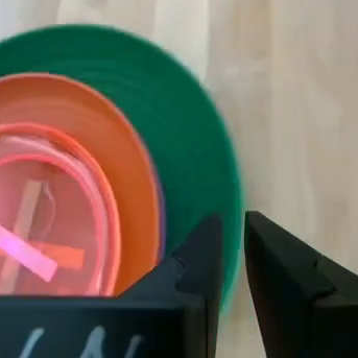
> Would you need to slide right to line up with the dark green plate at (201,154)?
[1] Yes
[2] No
2
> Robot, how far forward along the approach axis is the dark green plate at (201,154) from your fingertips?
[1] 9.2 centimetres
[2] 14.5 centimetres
1
